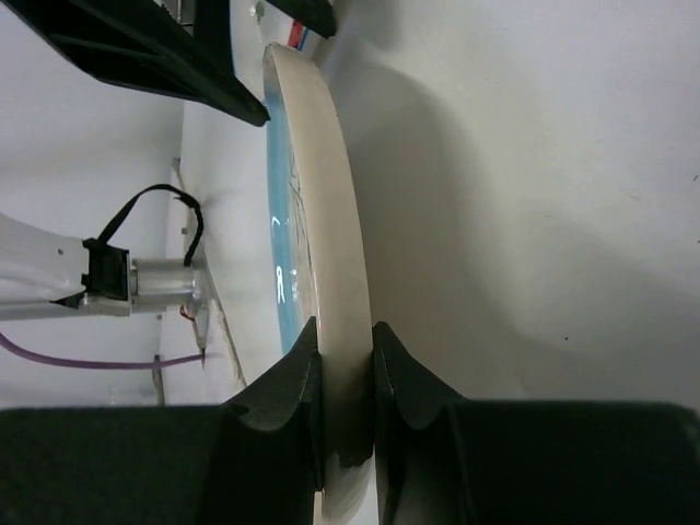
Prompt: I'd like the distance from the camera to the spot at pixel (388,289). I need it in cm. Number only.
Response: 19.3

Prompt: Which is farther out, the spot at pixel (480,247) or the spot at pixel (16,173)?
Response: spot at pixel (16,173)

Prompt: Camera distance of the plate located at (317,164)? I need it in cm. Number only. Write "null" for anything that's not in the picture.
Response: 11.7

